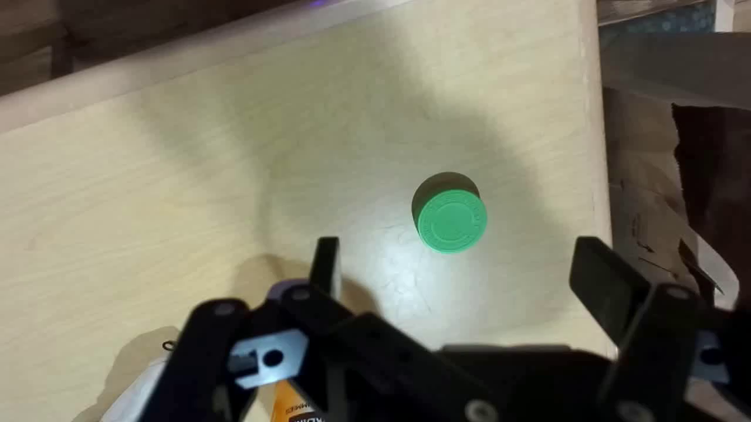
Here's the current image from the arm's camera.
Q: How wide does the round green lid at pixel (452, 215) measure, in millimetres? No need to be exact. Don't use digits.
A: sixty-nine millimetres
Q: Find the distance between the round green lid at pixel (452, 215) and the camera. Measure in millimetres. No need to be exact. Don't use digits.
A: four hundred twelve millimetres
